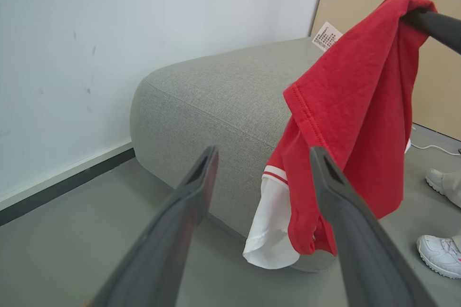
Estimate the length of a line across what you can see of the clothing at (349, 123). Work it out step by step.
True size: about 13.2 cm
Endpoints: (292, 113), (409, 134)
Size in the image = sqrt((409 - 292)^2 + (134 - 113)^2) = 119 px
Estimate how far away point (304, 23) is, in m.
1.430
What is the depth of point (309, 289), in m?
0.526
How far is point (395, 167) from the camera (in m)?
0.248
